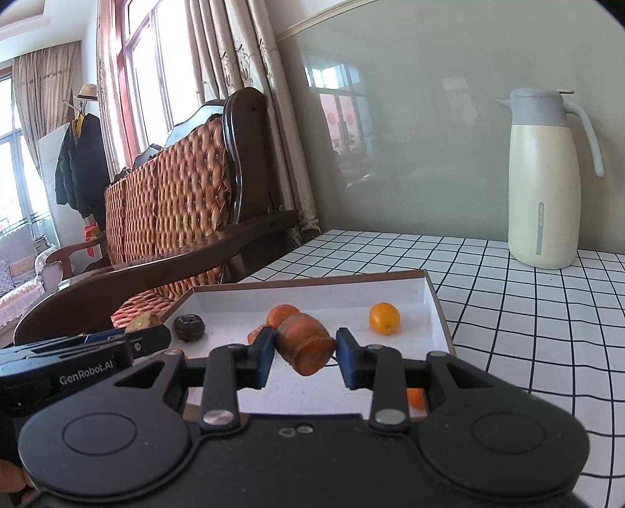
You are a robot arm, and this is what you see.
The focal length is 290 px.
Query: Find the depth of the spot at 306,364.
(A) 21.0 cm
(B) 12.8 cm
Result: B
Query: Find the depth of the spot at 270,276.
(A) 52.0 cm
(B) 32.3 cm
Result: A
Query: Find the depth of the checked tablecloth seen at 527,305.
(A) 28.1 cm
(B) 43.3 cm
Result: A
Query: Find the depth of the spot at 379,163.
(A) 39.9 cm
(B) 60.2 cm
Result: B
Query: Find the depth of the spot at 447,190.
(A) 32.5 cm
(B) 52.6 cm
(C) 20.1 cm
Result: B
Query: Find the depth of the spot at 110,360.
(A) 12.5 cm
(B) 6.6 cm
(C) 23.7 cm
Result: A
